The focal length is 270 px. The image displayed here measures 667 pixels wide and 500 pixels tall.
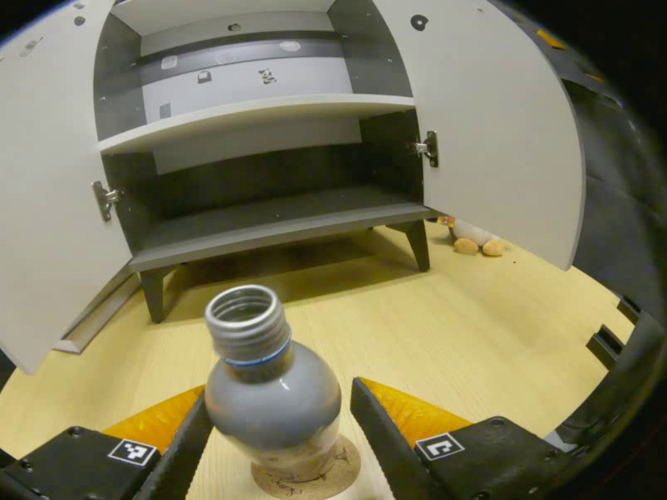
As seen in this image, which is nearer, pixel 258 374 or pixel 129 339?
pixel 258 374

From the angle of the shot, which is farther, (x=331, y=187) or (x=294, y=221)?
(x=331, y=187)

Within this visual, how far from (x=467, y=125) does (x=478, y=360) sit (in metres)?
0.300

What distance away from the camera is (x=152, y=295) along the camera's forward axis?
1.086 ft

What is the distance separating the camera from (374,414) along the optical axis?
9.9 cm

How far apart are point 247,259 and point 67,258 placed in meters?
0.384

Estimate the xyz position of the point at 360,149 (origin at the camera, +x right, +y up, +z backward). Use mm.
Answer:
(67, 254, -557)

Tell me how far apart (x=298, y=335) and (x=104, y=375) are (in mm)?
295

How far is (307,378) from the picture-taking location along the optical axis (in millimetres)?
94

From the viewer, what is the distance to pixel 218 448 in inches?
6.32

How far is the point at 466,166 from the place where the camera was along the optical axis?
277mm

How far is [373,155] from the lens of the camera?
518 mm

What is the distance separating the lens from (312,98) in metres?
0.278

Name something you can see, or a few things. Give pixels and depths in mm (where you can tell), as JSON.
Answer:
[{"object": "bottle", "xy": [271, 394], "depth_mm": 84}, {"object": "floor", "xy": [485, 340], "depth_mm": 275}, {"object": "coaster", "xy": [306, 477]}]

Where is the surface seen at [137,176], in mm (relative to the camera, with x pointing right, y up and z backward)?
(-322, 153, -345)

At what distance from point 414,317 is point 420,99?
0.341 metres

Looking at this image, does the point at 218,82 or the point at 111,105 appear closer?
the point at 111,105

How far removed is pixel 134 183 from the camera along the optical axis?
1.098 feet
